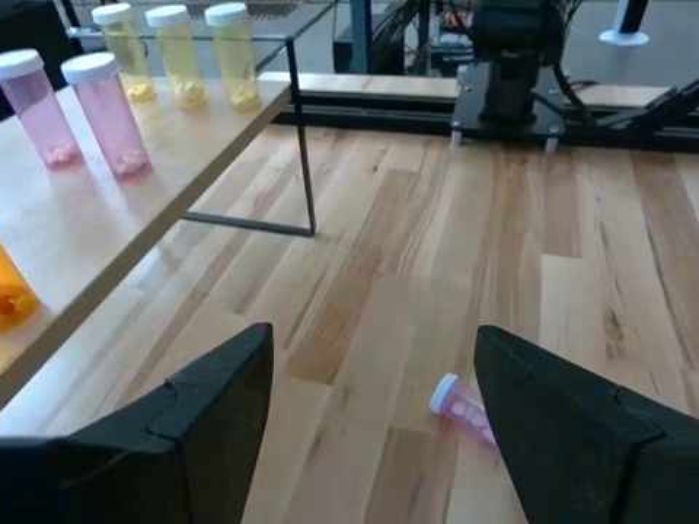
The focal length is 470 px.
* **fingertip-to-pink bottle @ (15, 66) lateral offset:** Left 0.18 m
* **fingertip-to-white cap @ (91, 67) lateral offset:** Left 0.13 m
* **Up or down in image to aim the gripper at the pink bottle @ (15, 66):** Up
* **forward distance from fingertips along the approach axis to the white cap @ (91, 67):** 0.15 m
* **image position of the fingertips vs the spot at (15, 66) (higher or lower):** Lower
